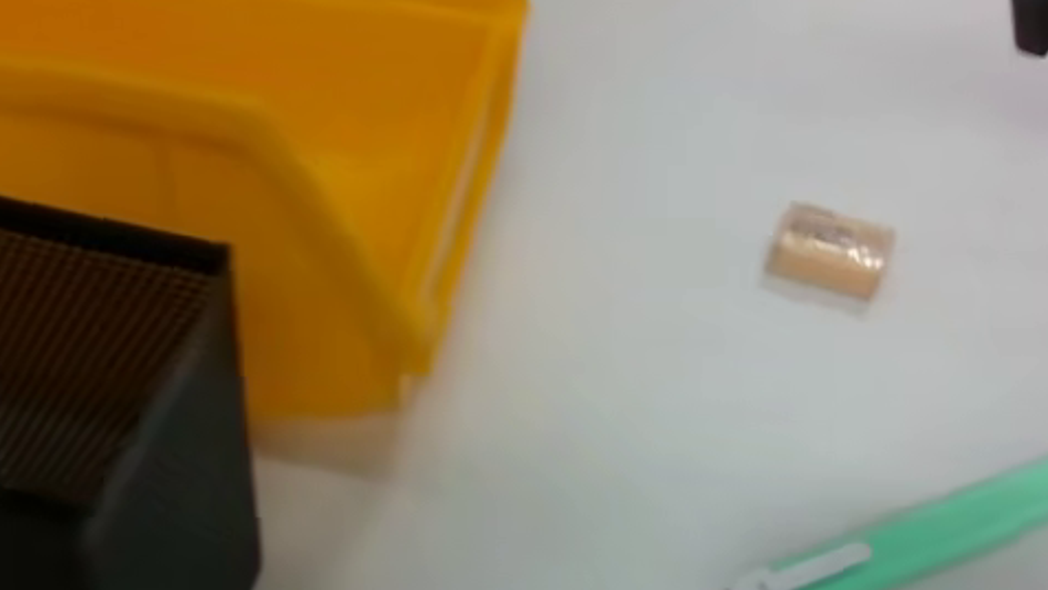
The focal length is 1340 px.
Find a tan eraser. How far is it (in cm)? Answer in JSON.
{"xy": [831, 252], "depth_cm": 40.5}
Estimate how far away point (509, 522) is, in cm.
35.9
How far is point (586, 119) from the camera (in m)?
0.46
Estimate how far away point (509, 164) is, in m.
0.45
